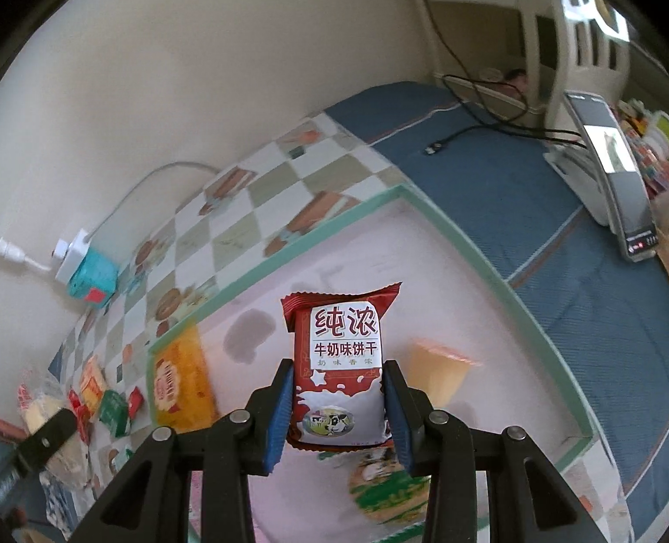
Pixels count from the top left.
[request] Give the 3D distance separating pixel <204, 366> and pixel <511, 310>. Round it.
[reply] My estimate is 24 cm.
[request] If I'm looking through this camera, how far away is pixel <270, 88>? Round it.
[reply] It's about 35 cm away.
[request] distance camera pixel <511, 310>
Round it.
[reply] It's roughly 14 cm from the lens.
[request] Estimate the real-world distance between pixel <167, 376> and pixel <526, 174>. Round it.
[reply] Looks like 38 cm.
